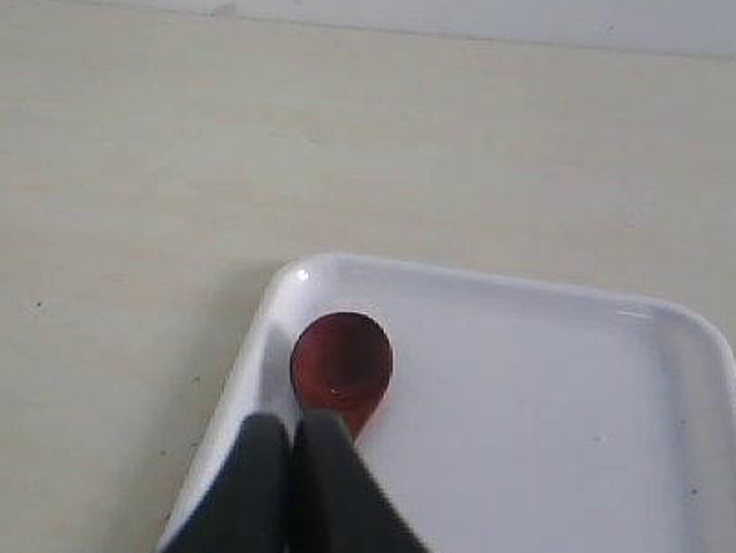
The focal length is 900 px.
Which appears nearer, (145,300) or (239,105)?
(145,300)

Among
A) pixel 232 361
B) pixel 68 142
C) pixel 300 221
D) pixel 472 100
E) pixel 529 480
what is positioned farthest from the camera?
pixel 472 100

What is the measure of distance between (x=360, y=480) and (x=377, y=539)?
11 mm

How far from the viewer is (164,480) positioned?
1.109 feet

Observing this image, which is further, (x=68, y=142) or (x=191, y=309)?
(x=68, y=142)

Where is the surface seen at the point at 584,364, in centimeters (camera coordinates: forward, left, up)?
(39.5, -9.1, -3.7)

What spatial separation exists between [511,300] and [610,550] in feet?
0.42

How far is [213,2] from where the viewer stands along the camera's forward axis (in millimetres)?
674

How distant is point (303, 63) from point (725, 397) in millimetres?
361

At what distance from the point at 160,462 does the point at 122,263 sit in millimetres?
127

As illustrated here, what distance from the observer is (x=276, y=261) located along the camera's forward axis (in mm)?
442

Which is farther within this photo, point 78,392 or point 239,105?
point 239,105

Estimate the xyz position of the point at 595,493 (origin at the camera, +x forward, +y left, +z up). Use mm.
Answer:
(344, -82, -79)

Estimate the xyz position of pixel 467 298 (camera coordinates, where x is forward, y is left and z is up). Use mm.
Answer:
(422, -45, -10)

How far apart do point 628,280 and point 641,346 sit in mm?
46

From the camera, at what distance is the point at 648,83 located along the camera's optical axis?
60.5 cm

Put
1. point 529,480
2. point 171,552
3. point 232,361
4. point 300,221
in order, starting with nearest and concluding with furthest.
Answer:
point 171,552 → point 529,480 → point 232,361 → point 300,221

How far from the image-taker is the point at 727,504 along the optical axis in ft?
1.12

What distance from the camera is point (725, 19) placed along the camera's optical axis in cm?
61.9

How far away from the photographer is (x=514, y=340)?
40.4 cm

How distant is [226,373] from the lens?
0.38m

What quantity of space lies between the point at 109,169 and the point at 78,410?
0.18 m

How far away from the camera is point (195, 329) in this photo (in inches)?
15.81
